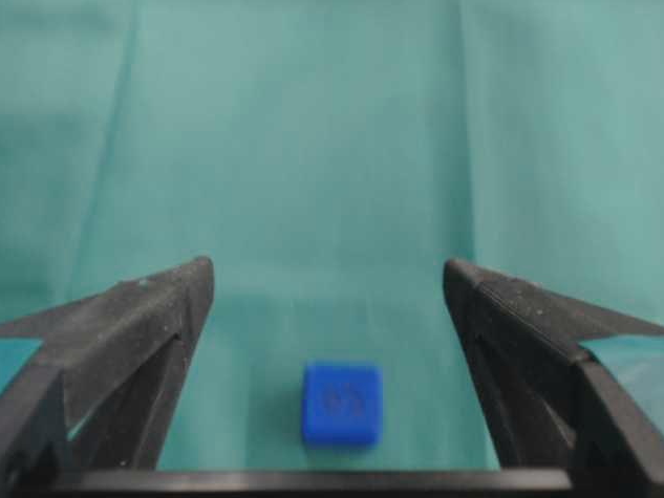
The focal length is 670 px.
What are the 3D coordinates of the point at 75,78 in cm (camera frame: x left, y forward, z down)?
(17.2, 44.3, -11.5)

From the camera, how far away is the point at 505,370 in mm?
138

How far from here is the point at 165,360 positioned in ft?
0.455

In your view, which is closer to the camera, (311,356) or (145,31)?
(311,356)

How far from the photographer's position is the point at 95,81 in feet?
1.452

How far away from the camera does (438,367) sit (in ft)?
1.223

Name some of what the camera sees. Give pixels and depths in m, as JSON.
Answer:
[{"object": "block", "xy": [342, 402], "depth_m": 0.322}]

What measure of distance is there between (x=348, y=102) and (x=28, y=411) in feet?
1.245

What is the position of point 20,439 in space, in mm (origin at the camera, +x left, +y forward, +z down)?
(41, 86, 25)

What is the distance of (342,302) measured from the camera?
0.386 meters

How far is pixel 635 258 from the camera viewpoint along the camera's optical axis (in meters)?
0.405

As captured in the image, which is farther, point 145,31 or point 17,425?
point 145,31

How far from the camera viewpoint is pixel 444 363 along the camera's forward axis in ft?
1.226

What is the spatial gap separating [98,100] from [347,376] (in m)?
0.253

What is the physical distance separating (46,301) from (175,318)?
27.5cm

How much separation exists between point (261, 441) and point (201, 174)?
16.8cm

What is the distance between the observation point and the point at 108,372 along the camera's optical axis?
103 mm

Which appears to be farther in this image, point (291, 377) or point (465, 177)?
point (465, 177)
